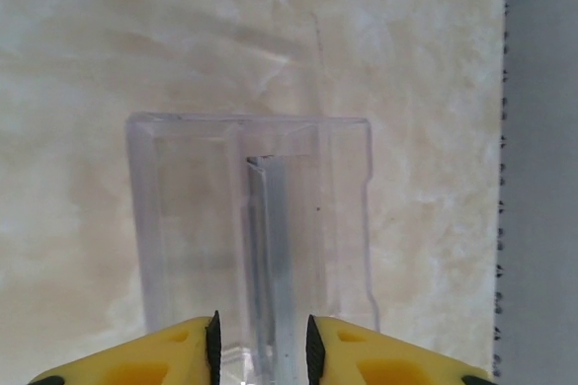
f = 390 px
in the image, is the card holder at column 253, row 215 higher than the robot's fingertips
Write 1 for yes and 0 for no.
1.
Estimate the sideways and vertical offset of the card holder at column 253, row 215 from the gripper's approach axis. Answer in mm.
Left 4 millimeters, then down 20 millimeters.
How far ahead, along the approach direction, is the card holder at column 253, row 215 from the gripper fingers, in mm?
94 millimeters.
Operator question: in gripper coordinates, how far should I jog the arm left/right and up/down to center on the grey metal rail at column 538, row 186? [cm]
Right 23.6 centimeters, then down 6.8 centimeters.
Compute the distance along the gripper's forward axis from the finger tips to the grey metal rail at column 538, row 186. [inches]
8.9 inches.
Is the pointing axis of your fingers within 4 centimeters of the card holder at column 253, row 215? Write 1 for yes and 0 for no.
1
